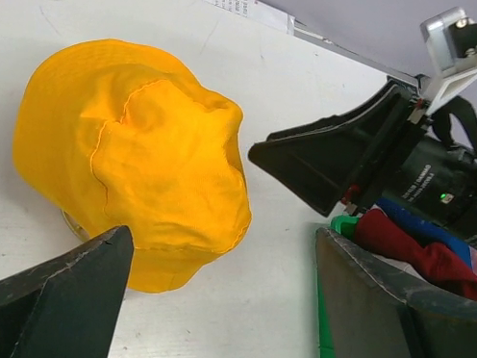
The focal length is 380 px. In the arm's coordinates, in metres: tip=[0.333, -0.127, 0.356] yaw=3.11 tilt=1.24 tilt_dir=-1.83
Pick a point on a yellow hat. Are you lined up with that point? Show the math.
Yellow hat: pixel (124, 141)
Where the gripper would land, going straight down: (70, 280)
Offset right in the picture: about -0.013 m (as if seen from straight overhead; perspective puts the point's pixel right of the landing spot)
Offset up in the picture: about 0.079 m
Picture right, in the arm's axes = (cos(yaw), sin(yaw)) = (cos(3.11), sin(3.11)) = (-1.000, 0.032)
Picture up, in the arm's axes = (-sin(yaw), cos(yaw)) = (-0.032, -1.000)
Move = offset right * picture right + offset up * picture up = -0.013 * (-1.000, 0.032) + 0.079 * (-0.032, -1.000) = (0.010, -0.079) m
New position = tip + move = (0.333, -0.127) + (0.010, -0.079) = (0.343, -0.206) m
Length of the move = sqrt(0.010^2 + (-0.079)^2) = 0.080 m
Lined up (within 0.02 m)? 0.080 >= 0.02, so no
